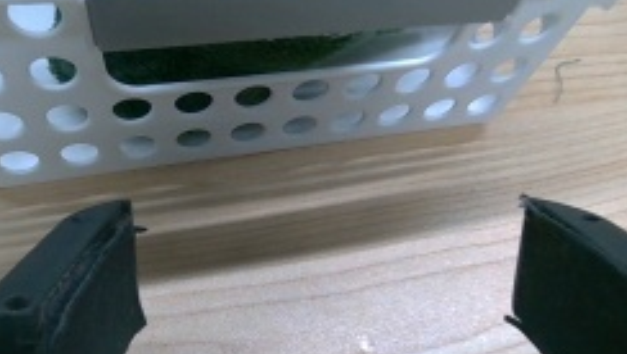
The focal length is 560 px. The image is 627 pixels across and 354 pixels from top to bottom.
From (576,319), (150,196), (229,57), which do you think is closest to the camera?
(576,319)

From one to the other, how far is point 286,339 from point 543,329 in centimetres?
6.2

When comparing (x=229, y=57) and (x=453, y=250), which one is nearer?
(x=229, y=57)

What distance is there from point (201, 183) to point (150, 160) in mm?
16

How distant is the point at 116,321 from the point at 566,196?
0.466 feet

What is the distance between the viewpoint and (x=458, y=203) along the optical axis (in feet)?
0.549

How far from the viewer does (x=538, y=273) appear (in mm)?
97

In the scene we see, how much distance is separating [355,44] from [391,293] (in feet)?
0.210

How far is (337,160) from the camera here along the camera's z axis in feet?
0.552

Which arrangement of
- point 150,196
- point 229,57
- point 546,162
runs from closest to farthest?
point 229,57
point 150,196
point 546,162

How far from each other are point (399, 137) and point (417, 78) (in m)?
0.029

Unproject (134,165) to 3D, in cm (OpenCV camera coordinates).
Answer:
(-4.8, -0.3, 14.7)

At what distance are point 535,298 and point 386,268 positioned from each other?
0.187 feet

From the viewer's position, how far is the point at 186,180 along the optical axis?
15.5 centimetres

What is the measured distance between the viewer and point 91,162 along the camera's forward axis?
5.58 inches

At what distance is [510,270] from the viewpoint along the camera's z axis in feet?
0.518

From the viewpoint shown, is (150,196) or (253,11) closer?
(253,11)

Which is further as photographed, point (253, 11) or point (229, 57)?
point (229, 57)

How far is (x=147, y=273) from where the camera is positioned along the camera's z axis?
0.138 metres

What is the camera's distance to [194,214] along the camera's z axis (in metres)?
0.150

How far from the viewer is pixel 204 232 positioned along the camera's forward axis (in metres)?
0.147

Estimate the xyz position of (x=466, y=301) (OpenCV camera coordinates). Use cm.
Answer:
(4.0, 3.3, 15.0)

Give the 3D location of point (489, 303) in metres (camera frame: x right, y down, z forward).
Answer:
(0.047, 0.034, 0.151)
